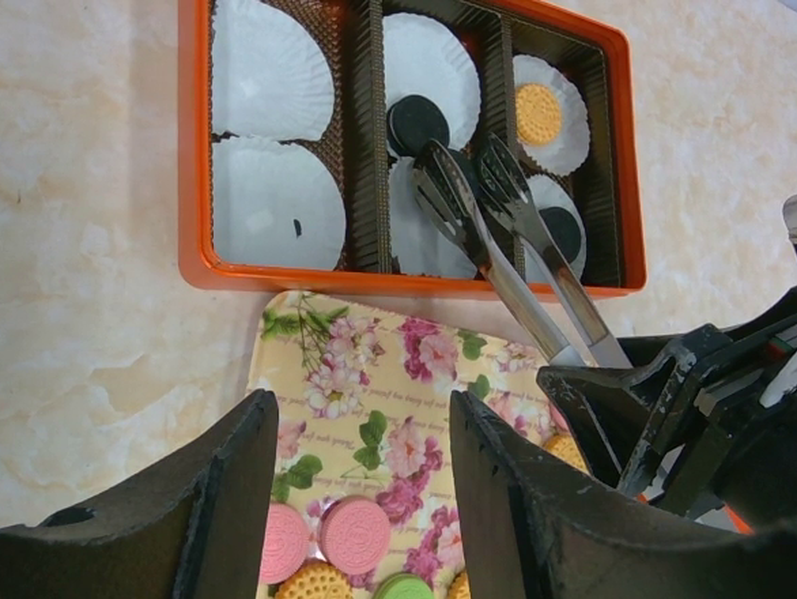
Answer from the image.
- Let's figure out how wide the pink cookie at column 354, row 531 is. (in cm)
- 4.3 cm wide.
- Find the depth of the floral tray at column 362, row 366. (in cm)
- I'd say 37.5 cm.
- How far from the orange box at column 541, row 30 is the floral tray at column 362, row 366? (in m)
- ~0.281 m
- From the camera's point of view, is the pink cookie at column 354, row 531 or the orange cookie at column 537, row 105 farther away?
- The orange cookie lies farther out.
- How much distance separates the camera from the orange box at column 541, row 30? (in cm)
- The depth is 42.9 cm.
